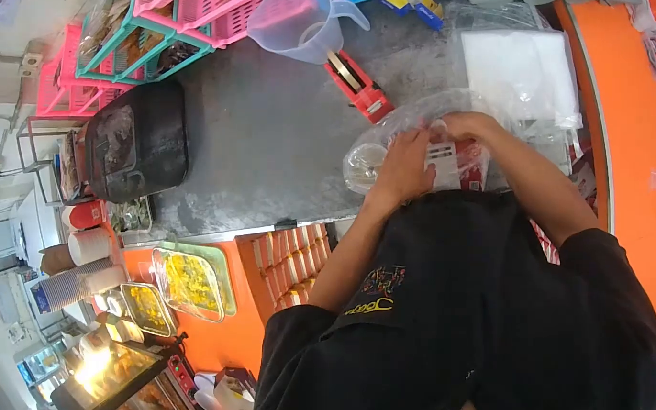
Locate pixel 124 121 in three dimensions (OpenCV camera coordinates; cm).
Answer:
(-73.9, -27.6, 83.0)

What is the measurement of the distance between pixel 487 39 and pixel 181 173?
88.6 centimetres

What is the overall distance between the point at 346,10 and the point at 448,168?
34.9 cm

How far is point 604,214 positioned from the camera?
0.469m

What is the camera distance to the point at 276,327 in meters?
0.381

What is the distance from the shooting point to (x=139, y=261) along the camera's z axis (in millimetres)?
969

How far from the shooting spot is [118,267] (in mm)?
1041

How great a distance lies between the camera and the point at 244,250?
80.9 cm

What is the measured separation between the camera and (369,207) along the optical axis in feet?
1.380

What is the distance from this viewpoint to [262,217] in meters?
0.737

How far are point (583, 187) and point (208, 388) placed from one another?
158.6 centimetres

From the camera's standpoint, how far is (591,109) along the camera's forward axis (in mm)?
455

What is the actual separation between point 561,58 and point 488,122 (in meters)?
0.294

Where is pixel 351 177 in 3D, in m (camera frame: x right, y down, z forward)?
(0.043, -0.051, 0.543)

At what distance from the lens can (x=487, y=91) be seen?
20.02 inches

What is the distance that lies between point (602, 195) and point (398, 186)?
55.1 centimetres

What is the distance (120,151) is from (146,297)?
0.585 metres

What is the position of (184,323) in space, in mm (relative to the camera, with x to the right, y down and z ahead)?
(-561, 448, 965)
